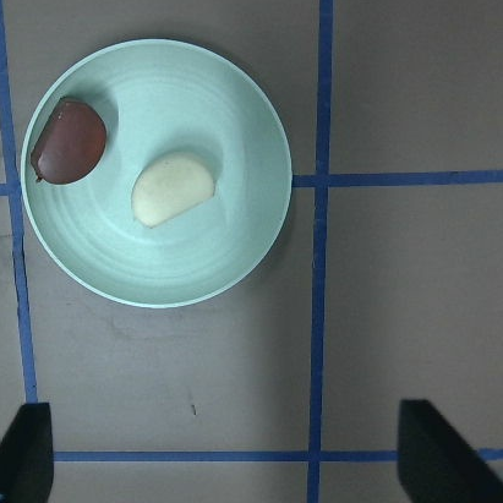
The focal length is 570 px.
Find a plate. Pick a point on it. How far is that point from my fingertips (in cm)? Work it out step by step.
Where the fingertips would meet: pixel (220, 414), depth ≈ 16.0 cm
Plate: pixel (167, 96), depth ≈ 42.4 cm
Ahead = object depth - fingertip depth = 42.4 - 16.0 = 26.4 cm
Right of the fingertips ≈ -2.1 cm
Down from the fingertips ≈ -14.3 cm
Distance = √(ahead² + right² + down²) = √(26.4² + (-2.1)² + (-14.3)²) = 30.1 cm
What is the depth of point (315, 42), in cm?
41.5
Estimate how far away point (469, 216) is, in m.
0.437
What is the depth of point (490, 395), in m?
0.467
